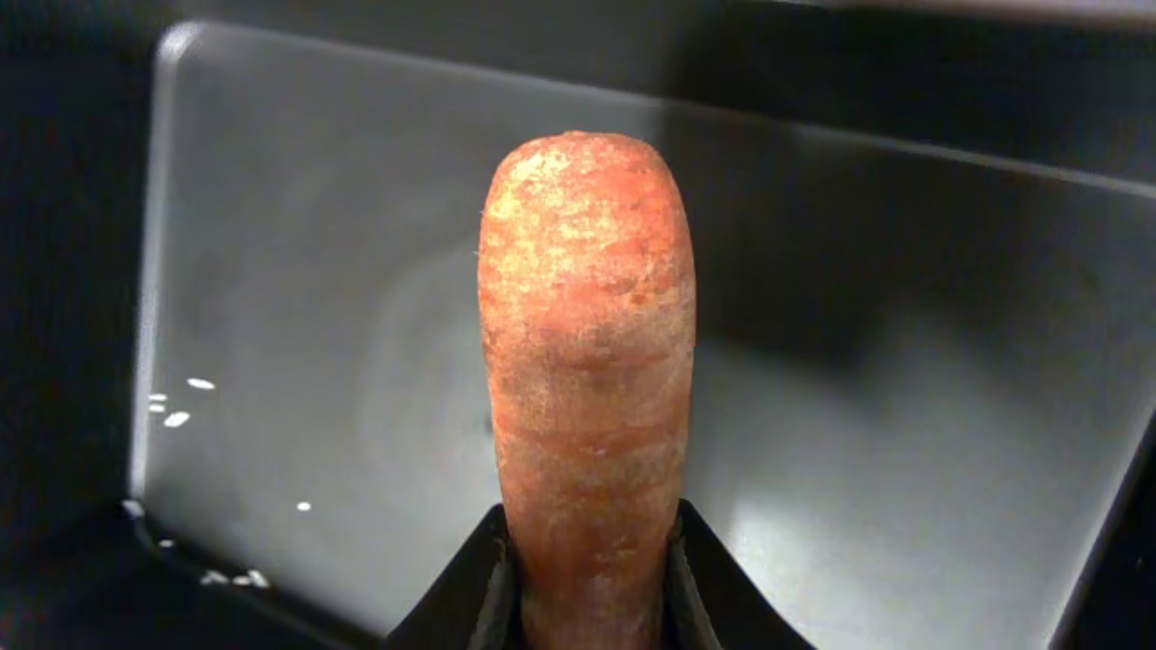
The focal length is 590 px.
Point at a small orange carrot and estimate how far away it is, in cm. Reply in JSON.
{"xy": [584, 362], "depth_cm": 6.6}
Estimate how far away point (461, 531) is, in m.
0.15
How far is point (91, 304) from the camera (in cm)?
16.6
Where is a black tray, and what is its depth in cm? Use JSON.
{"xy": [904, 452], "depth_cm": 11.8}
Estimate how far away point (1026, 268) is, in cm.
10.8
